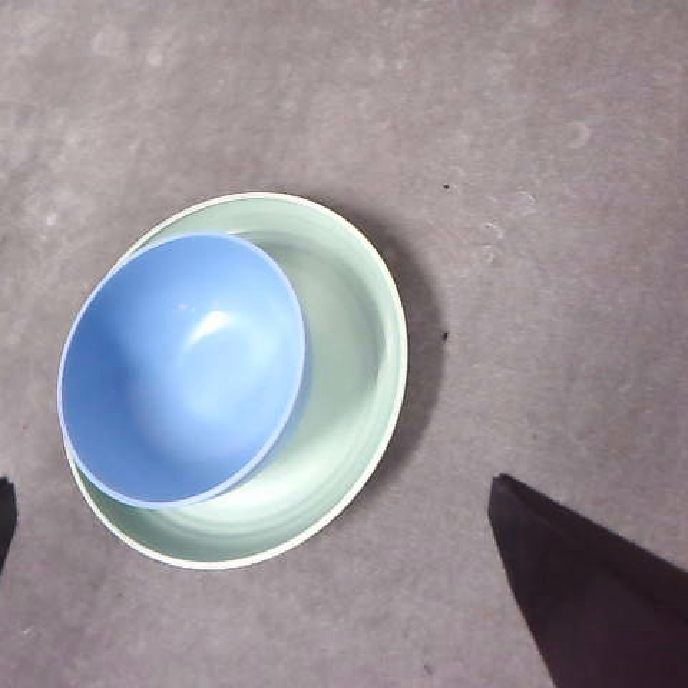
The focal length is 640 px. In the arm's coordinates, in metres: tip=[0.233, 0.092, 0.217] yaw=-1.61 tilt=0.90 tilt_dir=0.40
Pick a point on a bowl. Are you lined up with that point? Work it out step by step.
Bowl: at (185, 366)
Spot straight below the gripper: (459, 573)
Error right in the image ≈ -0.133 m
Error up in the image ≈ 0.110 m
Image right, in the arm's axes = (cos(yaw), sin(yaw)) = (cos(-1.61), sin(-1.61)) = (-0.039, -0.999)
Image up, in the arm's axes = (-sin(yaw), cos(yaw)) = (0.999, -0.039)
Move = error right · image right + error up · image up = -0.133 · (-0.039, -0.999) + 0.110 · (0.999, -0.039) = (0.115, 0.129) m
Goal = tip + move = (0.233, 0.092) + (0.115, 0.129) = (0.348, 0.221) m
Length of the move = √(0.115² + 0.129²) = 0.173 m
Lined up (within 0.02 m)? 0.173 ≥ 0.02, so no
